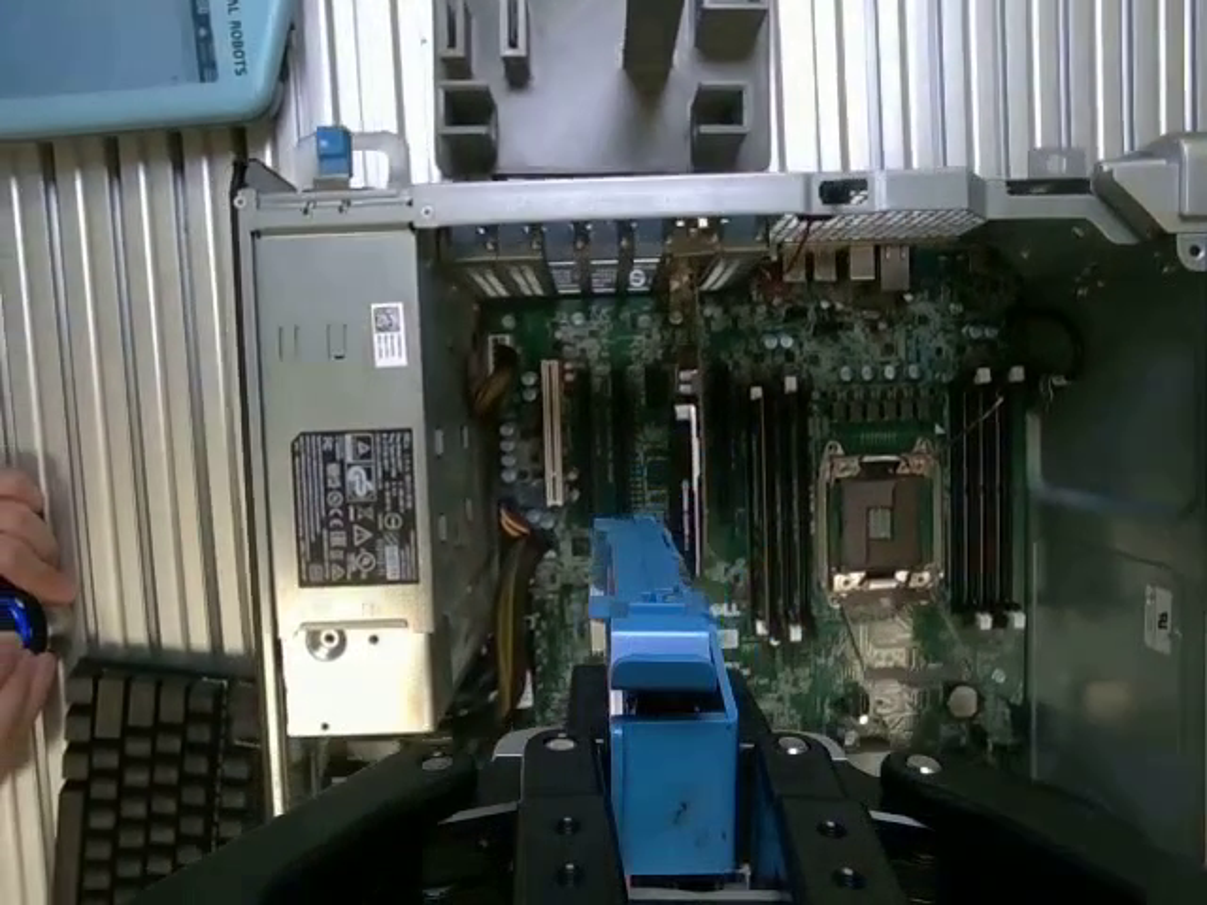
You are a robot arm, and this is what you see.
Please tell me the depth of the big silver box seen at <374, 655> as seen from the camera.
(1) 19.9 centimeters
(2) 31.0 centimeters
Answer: (2)
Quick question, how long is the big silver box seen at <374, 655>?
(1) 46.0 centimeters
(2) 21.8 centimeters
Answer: (2)
